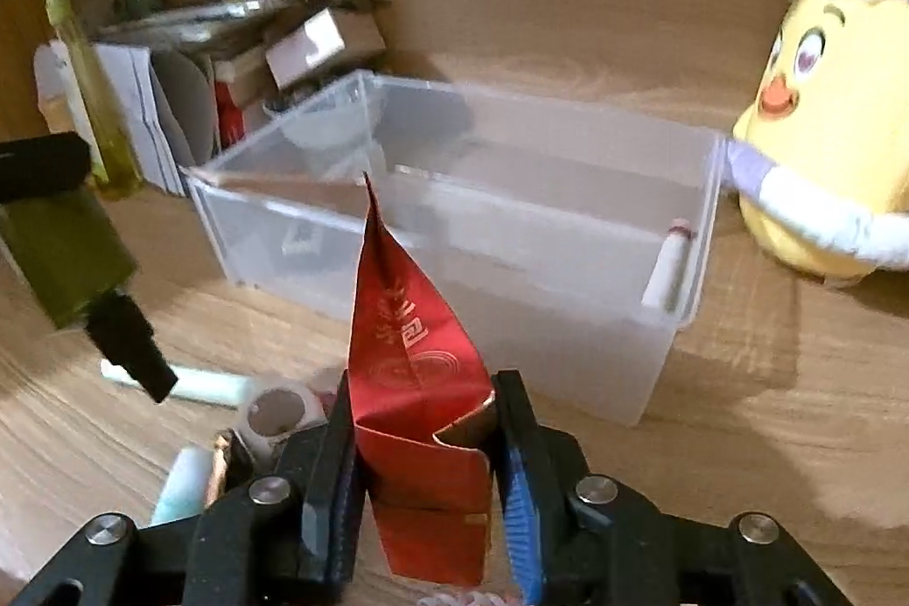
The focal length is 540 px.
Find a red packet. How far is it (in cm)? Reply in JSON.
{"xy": [417, 379], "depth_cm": 10.0}
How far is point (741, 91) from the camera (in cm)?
34.6
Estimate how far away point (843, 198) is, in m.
0.202
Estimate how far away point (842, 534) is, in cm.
15.3
